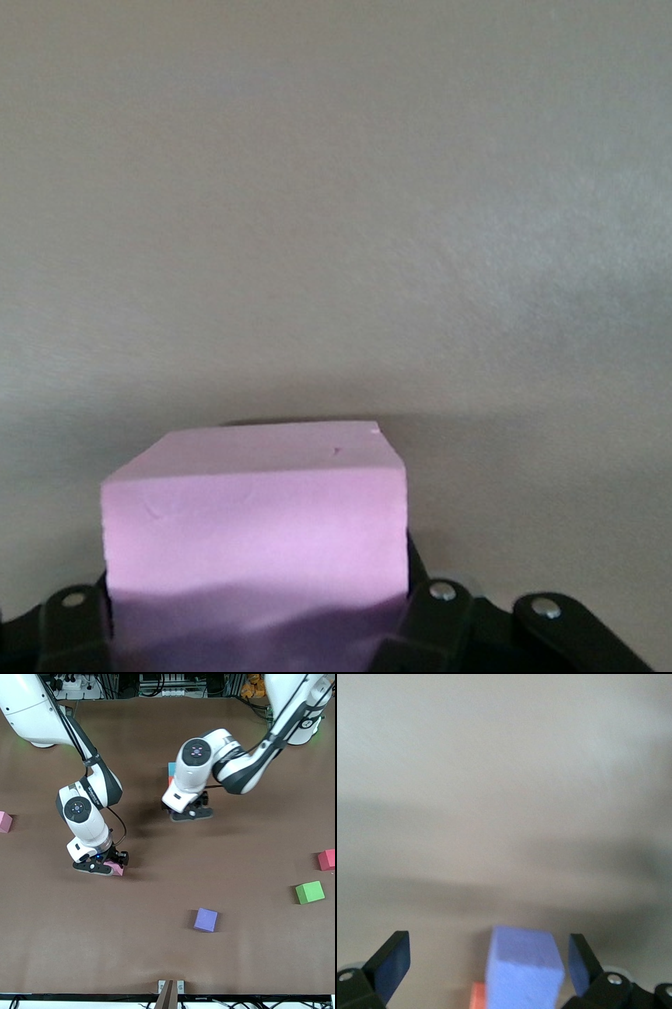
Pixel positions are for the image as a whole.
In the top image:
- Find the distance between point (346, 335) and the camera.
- About 182 millimeters.
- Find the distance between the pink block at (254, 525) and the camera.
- About 109 millimeters.
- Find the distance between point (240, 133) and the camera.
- About 184 millimeters.
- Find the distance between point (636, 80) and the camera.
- About 178 millimeters.
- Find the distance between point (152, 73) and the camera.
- About 185 millimeters.
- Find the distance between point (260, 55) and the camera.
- About 184 millimeters.
